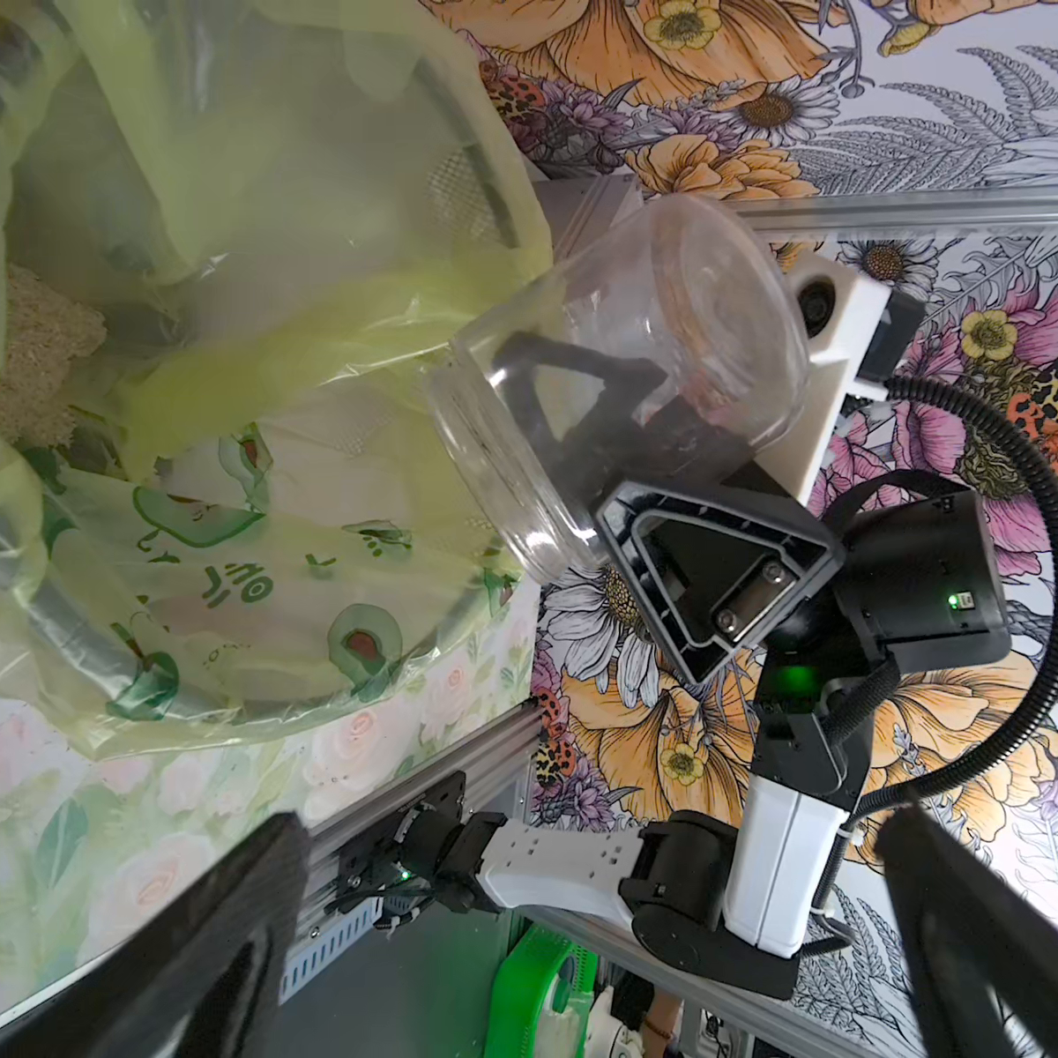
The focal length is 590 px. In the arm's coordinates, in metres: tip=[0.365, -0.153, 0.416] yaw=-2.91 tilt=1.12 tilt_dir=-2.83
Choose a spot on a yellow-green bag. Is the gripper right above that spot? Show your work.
Yellow-green bag: pixel (248, 174)
Where the gripper would land: (104, 622)
Error right in the image ≈ 0.106 m
Error up in the image ≈ 0.108 m
Image right, in the arm's axes = (cos(yaw), sin(yaw)) = (cos(-2.91), sin(-2.91)) = (-0.973, -0.230)
Image up, in the arm's axes = (-sin(yaw), cos(yaw)) = (0.230, -0.973)
Move = error right * image right + error up * image up = 0.106 * (-0.973, -0.230) + 0.108 * (0.230, -0.973) = (-0.078, -0.129) m
New position = tip + move = (0.365, -0.153) + (-0.078, -0.129) = (0.287, -0.282) m
Length of the move = sqrt((-0.078)^2 + (-0.129)^2) = 0.151 m
Lined up (within 0.02 m)? 0.151 >= 0.02, so no
